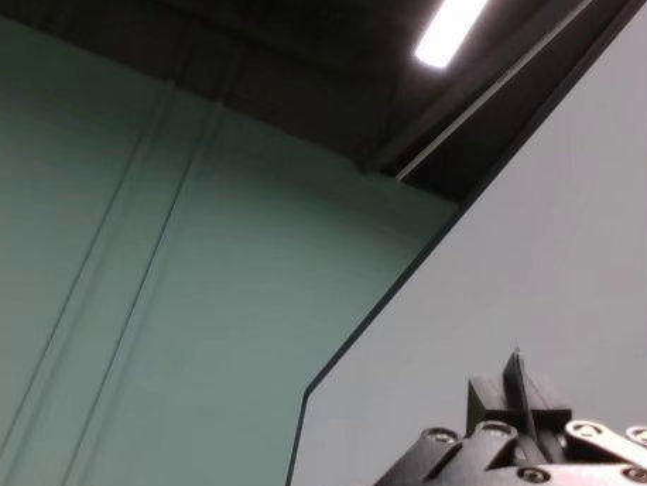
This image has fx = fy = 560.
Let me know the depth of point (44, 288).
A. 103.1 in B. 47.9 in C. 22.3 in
B.

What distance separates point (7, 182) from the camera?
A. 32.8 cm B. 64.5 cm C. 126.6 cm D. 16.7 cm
C.

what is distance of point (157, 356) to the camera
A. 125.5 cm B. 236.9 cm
A.

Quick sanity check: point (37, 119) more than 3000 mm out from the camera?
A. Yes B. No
B.

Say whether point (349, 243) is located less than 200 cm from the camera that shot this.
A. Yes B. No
A.

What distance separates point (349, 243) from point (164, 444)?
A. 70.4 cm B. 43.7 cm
A.

